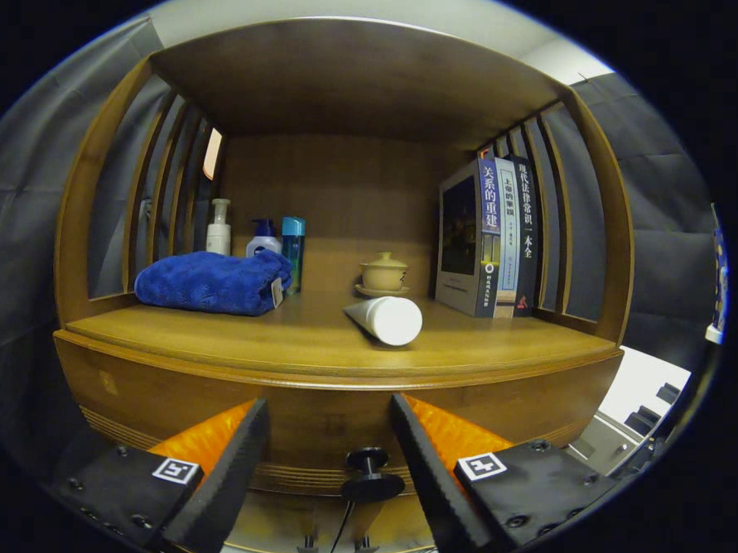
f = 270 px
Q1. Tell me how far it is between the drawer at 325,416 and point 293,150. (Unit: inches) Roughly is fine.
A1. 22 inches

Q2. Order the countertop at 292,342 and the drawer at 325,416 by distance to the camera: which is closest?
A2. the drawer

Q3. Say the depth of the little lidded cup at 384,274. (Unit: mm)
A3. 444 millimetres

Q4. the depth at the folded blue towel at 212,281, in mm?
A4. 254 millimetres

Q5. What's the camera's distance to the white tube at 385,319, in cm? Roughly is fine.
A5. 20 centimetres

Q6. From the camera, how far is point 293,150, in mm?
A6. 499 millimetres

